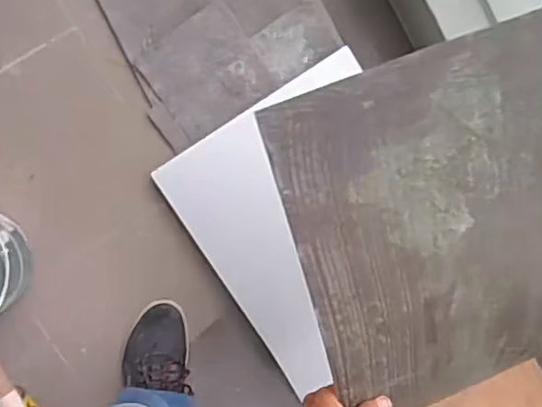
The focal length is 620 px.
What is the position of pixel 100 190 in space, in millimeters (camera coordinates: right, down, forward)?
(-264, -19, 947)

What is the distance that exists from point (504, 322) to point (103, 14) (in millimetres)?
681

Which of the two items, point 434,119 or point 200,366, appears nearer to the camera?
point 434,119

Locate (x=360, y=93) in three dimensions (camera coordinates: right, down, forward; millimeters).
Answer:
(70, -87, 490)

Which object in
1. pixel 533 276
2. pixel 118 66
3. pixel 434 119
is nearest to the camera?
pixel 434 119

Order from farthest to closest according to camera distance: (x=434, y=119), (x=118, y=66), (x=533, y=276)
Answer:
(x=118, y=66)
(x=533, y=276)
(x=434, y=119)

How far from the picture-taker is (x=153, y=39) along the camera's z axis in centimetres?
91.7

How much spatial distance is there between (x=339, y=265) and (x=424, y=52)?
18.7cm

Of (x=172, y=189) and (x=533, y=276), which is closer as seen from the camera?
(x=533, y=276)

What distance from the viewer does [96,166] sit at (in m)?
0.940

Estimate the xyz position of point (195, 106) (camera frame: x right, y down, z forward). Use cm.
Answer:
(-11.5, -14.6, 93.0)

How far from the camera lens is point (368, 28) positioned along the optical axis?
38.30 inches

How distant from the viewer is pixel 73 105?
917 millimetres

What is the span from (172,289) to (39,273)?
0.203 metres

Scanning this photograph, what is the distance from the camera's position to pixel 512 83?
523 mm

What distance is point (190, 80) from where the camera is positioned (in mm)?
929

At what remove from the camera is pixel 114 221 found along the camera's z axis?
3.148 ft

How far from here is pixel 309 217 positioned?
20.08 inches

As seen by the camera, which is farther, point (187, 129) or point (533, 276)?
point (187, 129)

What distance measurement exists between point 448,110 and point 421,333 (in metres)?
0.217

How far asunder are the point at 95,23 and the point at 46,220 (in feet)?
0.992

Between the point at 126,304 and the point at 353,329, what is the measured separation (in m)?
0.514

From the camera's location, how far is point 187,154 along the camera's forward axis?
3.020 ft
